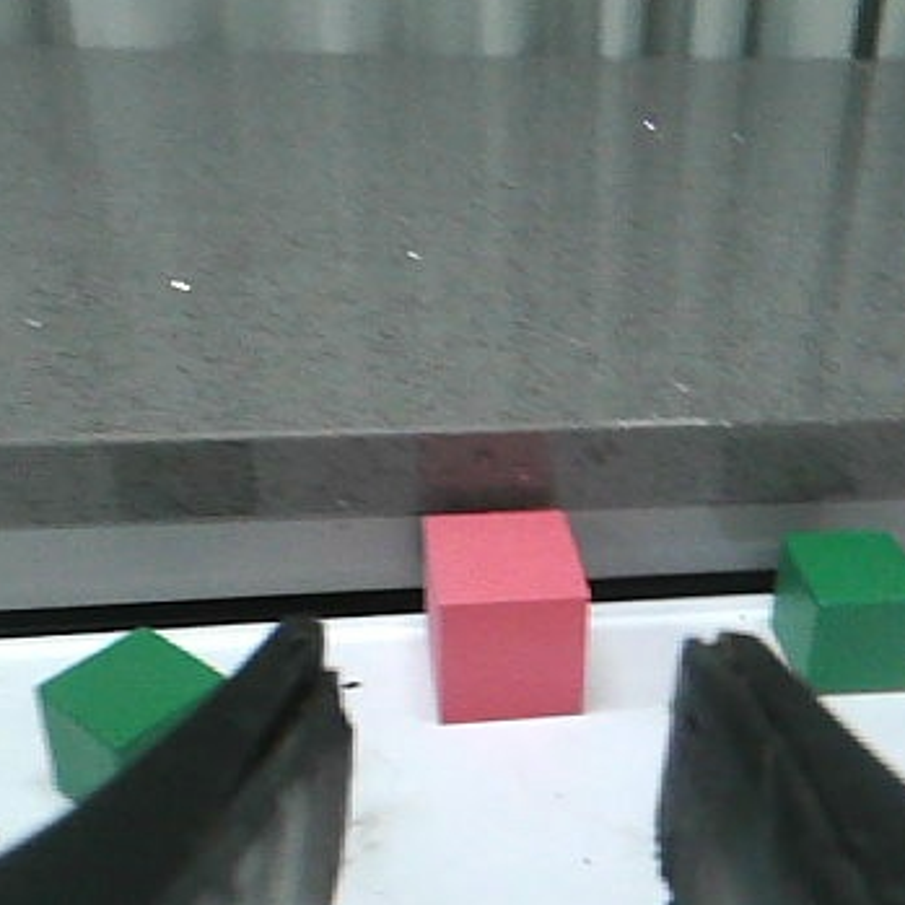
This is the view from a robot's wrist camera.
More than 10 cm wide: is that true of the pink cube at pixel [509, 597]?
No

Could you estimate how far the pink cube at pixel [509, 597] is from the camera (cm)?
Close to 48.3 cm.

